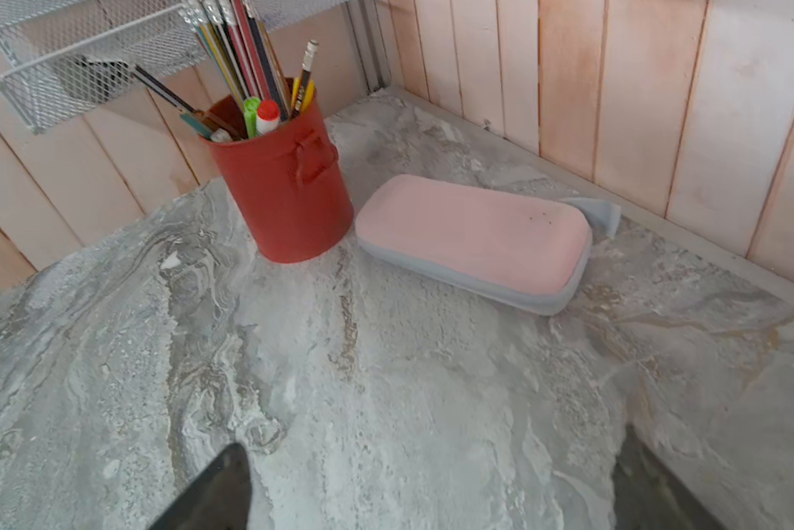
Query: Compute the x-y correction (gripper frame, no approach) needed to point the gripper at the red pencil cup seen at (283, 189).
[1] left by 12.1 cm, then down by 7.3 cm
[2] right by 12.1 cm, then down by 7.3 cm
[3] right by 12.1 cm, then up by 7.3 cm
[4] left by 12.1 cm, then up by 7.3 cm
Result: [1] left by 12.1 cm, then down by 7.3 cm
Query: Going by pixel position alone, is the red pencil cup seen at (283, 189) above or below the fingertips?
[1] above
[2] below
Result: [1] above
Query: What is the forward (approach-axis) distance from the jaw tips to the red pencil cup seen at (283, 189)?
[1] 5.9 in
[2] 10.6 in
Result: [2] 10.6 in
